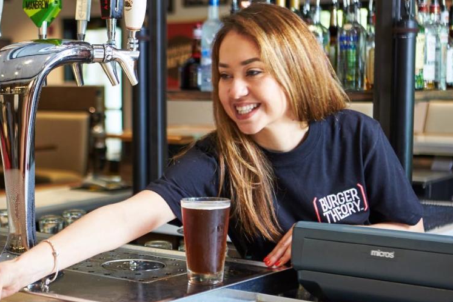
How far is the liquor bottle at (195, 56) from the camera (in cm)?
267.6
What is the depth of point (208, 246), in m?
1.267
